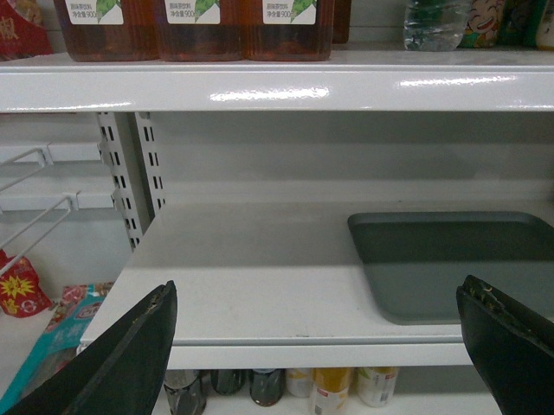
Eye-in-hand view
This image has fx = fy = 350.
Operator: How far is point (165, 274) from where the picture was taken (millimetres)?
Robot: 512 millimetres or so.
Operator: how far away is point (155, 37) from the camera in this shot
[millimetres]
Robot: Maybe 291 millimetres.
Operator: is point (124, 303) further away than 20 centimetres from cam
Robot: Yes
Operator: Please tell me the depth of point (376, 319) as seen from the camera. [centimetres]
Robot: 43.2 centimetres or so.
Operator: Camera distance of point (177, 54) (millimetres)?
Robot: I'd estimate 280 millimetres.
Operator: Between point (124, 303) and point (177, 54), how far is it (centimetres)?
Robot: About 33.0 centimetres.
